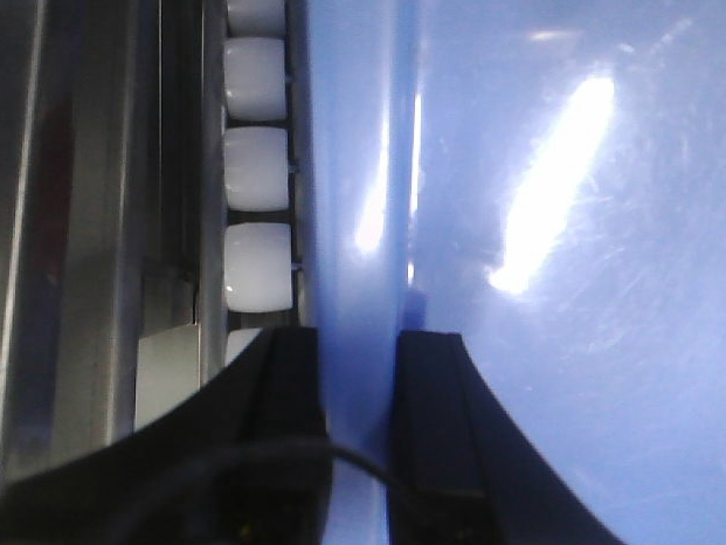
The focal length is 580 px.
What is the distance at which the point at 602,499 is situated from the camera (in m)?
0.18

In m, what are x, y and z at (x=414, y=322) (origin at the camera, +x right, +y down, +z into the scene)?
(0.015, 0.015, 0.171)

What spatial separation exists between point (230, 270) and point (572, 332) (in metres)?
0.12

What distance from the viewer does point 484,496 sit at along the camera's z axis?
0.07m

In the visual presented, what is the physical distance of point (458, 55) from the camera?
0.491 feet

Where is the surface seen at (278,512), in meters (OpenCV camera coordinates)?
(-0.010, 0.030, 0.074)

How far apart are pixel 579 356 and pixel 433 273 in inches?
1.91

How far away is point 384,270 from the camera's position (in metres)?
0.11

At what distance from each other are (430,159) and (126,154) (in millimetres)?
118

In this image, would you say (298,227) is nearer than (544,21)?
No

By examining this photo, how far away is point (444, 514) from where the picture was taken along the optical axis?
73 mm

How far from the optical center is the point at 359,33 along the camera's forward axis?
97 mm

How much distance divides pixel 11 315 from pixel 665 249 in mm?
193

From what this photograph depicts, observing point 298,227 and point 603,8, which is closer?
point 603,8

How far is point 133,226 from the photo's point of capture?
0.21 meters

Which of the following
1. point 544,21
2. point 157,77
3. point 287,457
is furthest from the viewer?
point 157,77

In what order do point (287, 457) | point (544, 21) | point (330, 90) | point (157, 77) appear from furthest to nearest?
point (157, 77)
point (544, 21)
point (330, 90)
point (287, 457)

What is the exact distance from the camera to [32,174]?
0.19m

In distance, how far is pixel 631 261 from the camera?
164 millimetres

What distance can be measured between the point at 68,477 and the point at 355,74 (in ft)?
0.24

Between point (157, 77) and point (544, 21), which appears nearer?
point (544, 21)

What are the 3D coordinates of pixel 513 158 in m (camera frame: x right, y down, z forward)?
(0.040, -0.030, 0.154)
